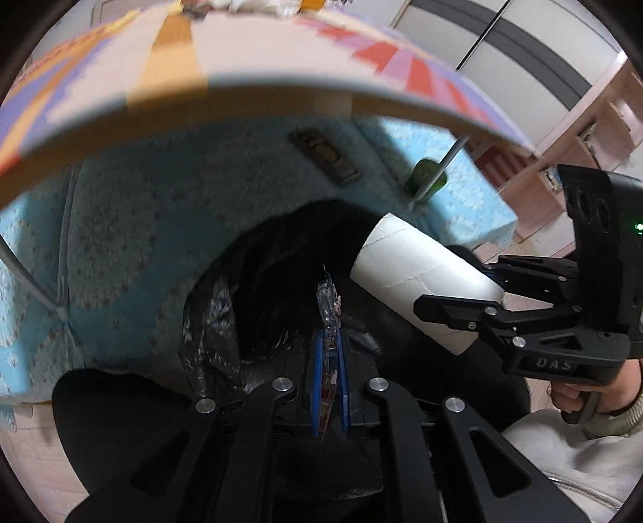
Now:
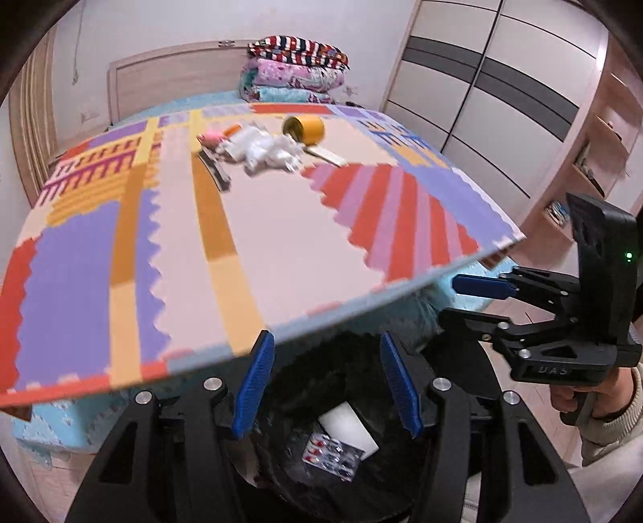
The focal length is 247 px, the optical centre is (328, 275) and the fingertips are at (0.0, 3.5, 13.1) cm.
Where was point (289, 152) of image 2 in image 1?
[281, 4]
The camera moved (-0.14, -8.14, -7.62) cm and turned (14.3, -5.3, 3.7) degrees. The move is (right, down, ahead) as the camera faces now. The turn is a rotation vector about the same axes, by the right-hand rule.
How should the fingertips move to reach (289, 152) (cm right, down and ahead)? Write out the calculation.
In image 1: (281, 4)
Lens distortion: too large to triangulate
Estimated depth ≈ 26.4 cm
Right of the camera ≈ -4.6 cm
Down from the camera ≈ -14.5 cm
From the fingertips = (right, down, depth) - fingertips = (-4.6, -14.5, 26.4) - (0.0, 3.5, 13.1) = (-4.6, -18.0, 13.3) cm
Is that point where the fingertips would close? no
